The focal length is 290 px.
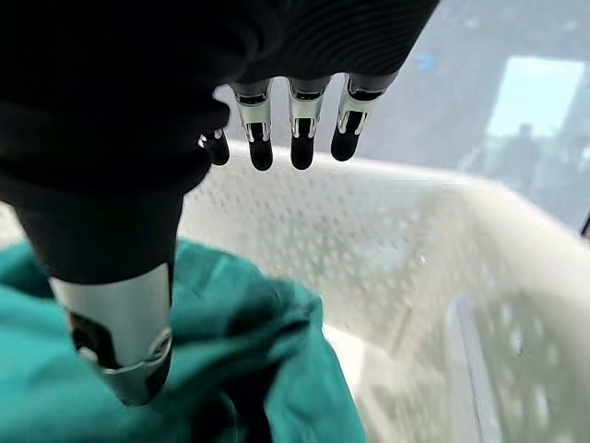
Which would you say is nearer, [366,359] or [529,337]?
[529,337]

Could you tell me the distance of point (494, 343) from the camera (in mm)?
113

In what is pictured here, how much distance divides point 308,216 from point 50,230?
0.232m

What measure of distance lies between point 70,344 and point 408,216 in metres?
0.232

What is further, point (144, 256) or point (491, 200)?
point (491, 200)

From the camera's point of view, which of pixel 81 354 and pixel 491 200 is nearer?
pixel 81 354

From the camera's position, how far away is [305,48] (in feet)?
0.251

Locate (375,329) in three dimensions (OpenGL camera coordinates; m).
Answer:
(0.090, -0.090, -0.277)

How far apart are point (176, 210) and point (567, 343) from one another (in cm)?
10.9

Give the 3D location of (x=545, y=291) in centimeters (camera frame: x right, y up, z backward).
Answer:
(9.2, -2.0, -10.1)

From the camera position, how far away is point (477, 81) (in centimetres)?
36.1

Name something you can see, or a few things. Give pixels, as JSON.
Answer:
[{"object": "teal cloth", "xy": [276, 369]}]

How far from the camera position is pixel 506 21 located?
13.25 inches

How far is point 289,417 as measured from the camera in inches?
4.95

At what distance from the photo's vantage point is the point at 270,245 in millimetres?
290

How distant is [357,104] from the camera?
0.131 m

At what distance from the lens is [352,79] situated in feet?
0.350
